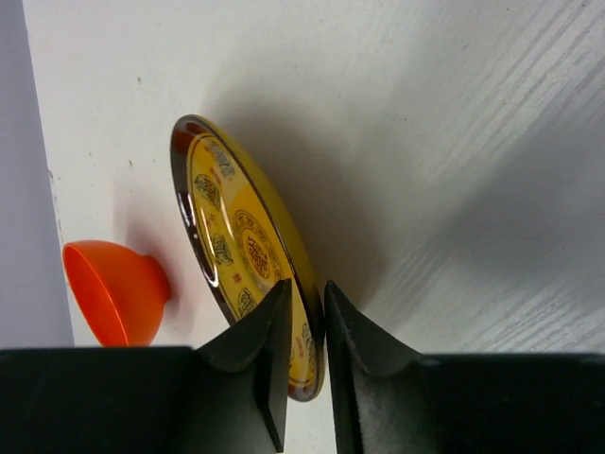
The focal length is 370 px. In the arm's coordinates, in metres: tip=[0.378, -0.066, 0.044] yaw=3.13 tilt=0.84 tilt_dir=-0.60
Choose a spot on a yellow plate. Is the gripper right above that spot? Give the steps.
Yellow plate: pixel (247, 243)
Going straight down, the gripper lands at: (354, 250)
Error right in the picture ≈ -0.063 m
Error up in the picture ≈ -0.014 m
Picture right, in the arm's axes = (cos(yaw), sin(yaw)) = (cos(3.13), sin(3.13)) = (-1.000, 0.012)
Picture up, in the arm's axes = (-sin(yaw), cos(yaw)) = (-0.012, -1.000)
Move = error right * picture right + error up * picture up = -0.063 * (-1.000, 0.012) + (-0.014) * (-0.012, -1.000) = (0.063, 0.013) m
New position = tip + move = (0.378, -0.066) + (0.063, 0.013) = (0.441, -0.053) m
Length of the move = sqrt(0.063^2 + 0.013^2) = 0.064 m
Lined up (within 0.02 m)? 0.064 >= 0.02, so no
